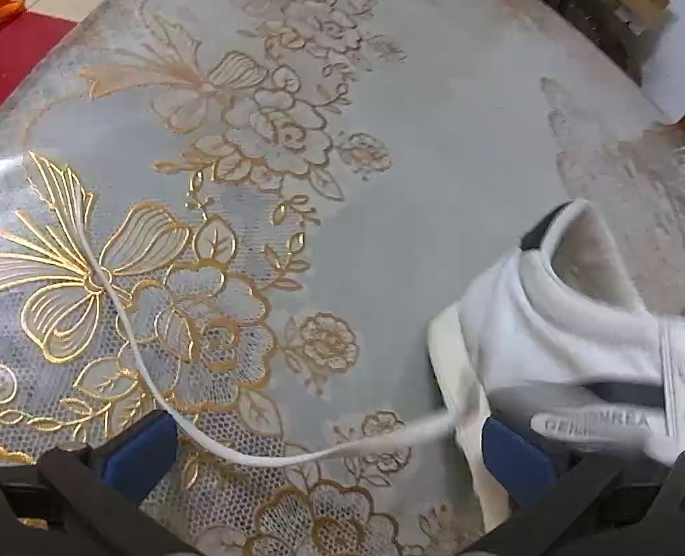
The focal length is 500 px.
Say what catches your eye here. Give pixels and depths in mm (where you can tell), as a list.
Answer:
- table (420,120): 300 mm
- white high-top shoe (554,323)

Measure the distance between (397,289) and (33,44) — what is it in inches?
26.80

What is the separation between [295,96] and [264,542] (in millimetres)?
213

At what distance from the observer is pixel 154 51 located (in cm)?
22.6

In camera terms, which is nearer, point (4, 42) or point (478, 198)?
point (478, 198)

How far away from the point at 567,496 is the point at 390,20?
0.359 m

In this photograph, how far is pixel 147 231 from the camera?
0.604ft

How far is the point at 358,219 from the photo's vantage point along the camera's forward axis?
238 mm

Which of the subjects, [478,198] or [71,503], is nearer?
[71,503]

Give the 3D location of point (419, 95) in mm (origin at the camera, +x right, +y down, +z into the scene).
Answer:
(51, -120, 313)

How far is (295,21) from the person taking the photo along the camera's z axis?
0.289m

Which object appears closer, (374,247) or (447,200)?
(374,247)

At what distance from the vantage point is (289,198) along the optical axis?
0.734 ft

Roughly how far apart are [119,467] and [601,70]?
2.305 ft

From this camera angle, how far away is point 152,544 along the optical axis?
0.199 feet

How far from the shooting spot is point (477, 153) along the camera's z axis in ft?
1.030

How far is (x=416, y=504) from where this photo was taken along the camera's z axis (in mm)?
187

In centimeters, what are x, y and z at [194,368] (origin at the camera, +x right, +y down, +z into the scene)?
(-5.2, 3.2, 17.0)
